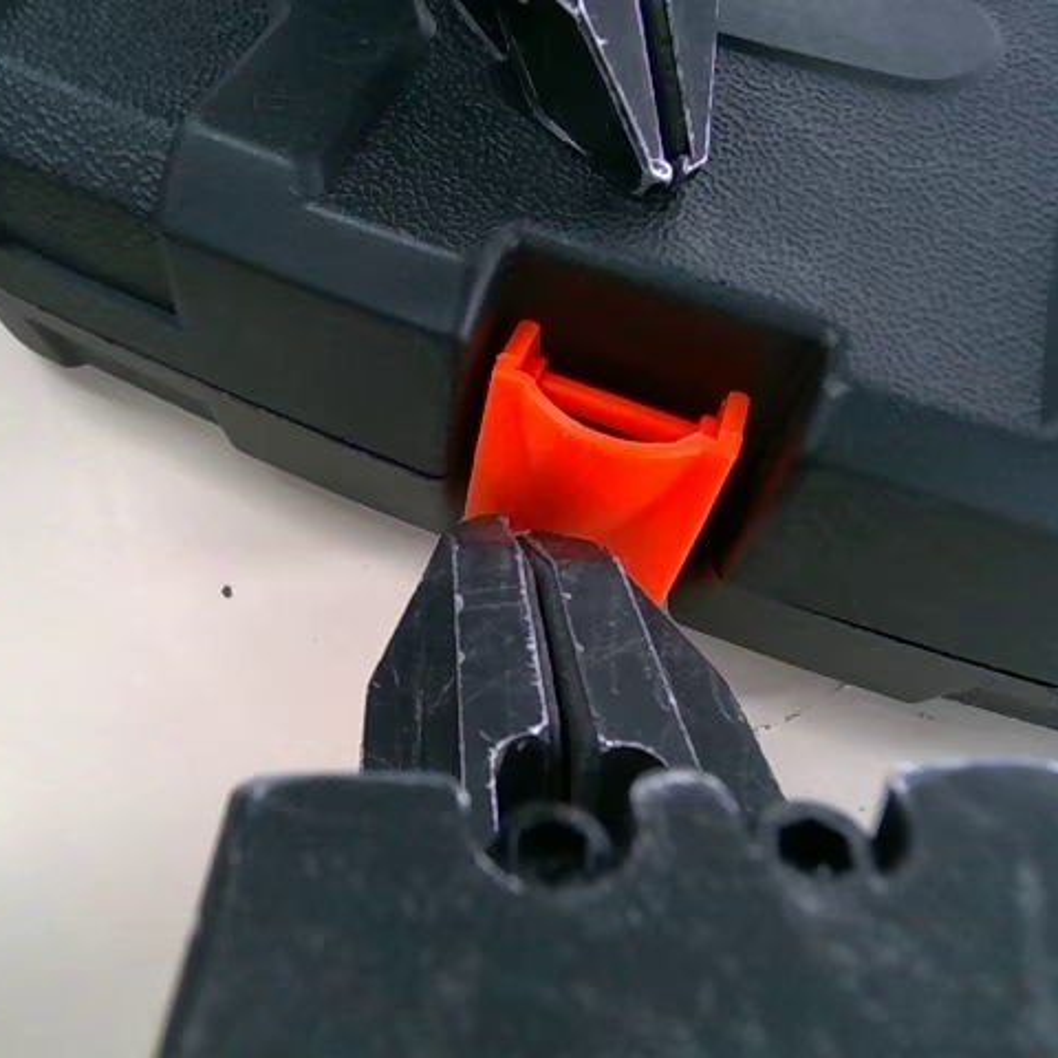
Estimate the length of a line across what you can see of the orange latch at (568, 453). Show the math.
True size: about 2.7 cm
Endpoints: (480, 423), (716, 504)
Size in the image = sqrt((716 - 480)^2 + (504 - 423)^2) = 250 px
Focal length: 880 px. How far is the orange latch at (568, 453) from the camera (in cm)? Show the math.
Distance from the camera = focal length * true size / size in the image = 880 * 2.7 / 250 = 9.5 cm
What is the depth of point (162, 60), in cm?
10.3
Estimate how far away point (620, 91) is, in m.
0.094
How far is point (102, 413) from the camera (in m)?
0.153
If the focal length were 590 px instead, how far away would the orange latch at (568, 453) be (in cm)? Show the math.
Distance from the camera = focal length * true size / size in the image = 590 * 2.7 / 250 = 6.4 cm
